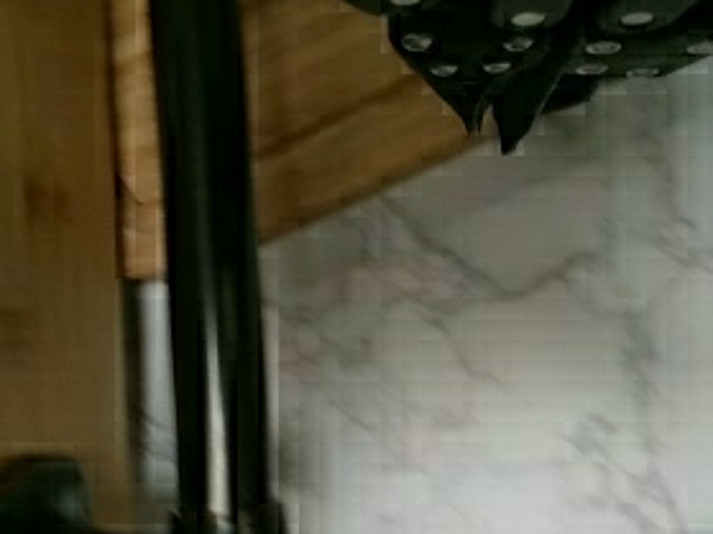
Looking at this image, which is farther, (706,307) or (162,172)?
(706,307)

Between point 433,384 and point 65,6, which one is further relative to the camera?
point 433,384

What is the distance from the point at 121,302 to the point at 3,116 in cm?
7.4

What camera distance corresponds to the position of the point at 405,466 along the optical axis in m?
0.253

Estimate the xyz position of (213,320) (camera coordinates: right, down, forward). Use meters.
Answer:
(-0.032, 0.012, 0.173)

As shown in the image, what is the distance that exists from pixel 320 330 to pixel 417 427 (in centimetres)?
4.4

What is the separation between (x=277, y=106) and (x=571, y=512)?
6.17 inches

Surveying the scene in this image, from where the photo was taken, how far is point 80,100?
0.232m

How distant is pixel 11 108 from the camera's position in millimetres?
196

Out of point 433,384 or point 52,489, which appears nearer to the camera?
point 52,489

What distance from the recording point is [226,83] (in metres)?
0.182

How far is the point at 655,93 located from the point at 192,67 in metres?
0.150

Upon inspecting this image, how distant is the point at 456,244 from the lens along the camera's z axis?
256 mm

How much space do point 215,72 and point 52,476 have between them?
0.337 feet

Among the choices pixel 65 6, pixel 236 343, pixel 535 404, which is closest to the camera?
pixel 236 343

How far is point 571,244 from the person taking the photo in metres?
0.251

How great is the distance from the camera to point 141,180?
0.839 feet

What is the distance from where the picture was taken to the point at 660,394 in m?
0.243

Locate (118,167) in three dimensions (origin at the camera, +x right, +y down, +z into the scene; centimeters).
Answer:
(-7.8, -3.3, 25.6)

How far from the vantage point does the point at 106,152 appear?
24.5 centimetres

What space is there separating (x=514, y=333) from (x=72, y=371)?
5.24 inches

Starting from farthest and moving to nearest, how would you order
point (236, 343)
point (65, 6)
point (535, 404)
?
point (535, 404)
point (65, 6)
point (236, 343)

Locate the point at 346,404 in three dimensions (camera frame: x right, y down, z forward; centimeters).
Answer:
(-0.3, 4.5, 25.7)
